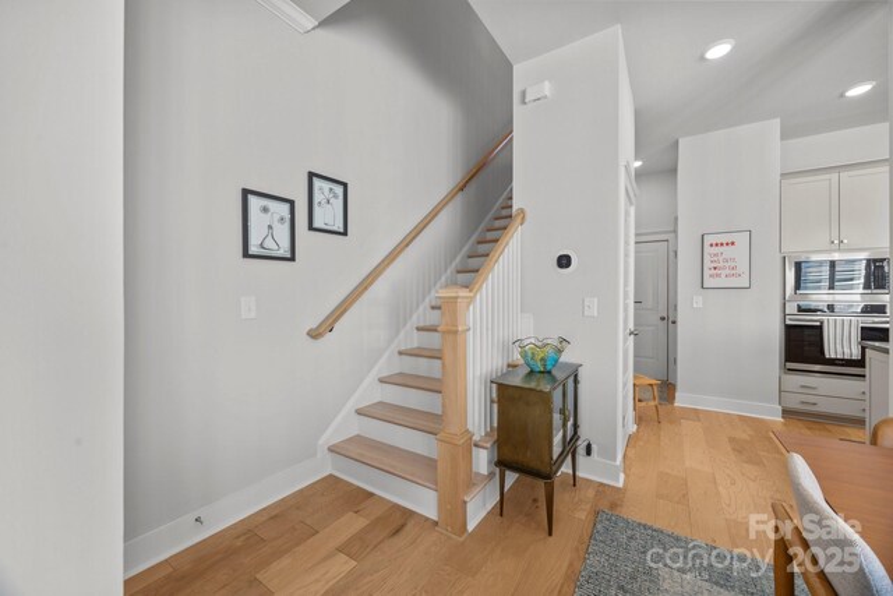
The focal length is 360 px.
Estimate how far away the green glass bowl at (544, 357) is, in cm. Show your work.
Edges: (512, 343), (569, 343)
Physical span: about 32.6 cm
Apparent span = 569 - 512 = 57 px
Distance from the camera = focal length * physical span / apparent span = 360 * 32.6 / 57 = 205.9 cm
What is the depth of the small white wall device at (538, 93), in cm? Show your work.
Edges: (523, 96), (550, 88)
Physical span: about 19.9 cm
Apparent span = sqrt((550 - 523)^2 + (96 - 88)^2) = 28 px
Distance from the camera = focal length * physical span / apparent span = 360 * 19.9 / 28 = 255.9 cm
